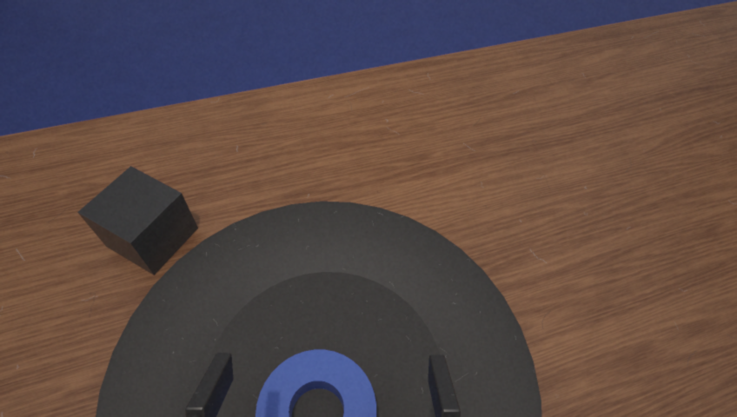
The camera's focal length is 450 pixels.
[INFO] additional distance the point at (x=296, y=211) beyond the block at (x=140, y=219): 5.0 cm
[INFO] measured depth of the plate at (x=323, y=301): 32.1 cm
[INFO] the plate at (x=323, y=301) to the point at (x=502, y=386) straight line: 13.0 cm
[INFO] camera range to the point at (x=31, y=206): 35.7 cm
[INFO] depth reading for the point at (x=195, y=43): 177.7 cm
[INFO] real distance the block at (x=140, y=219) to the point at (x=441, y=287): 21.1 cm
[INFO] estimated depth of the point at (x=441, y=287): 32.4 cm
